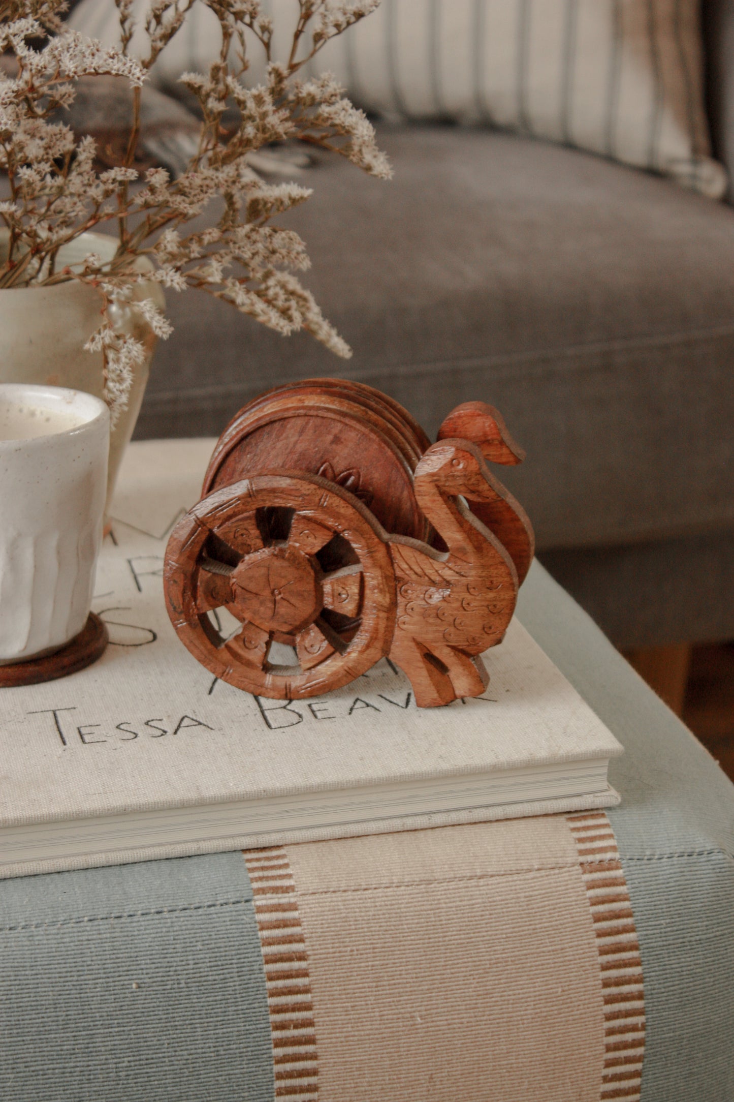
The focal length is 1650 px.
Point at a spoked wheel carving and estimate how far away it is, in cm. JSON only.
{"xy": [281, 584], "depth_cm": 57.6}
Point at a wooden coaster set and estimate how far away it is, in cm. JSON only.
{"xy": [349, 545], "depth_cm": 59.0}
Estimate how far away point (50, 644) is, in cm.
59.4
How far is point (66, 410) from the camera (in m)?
0.601
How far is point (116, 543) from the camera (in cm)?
71.3
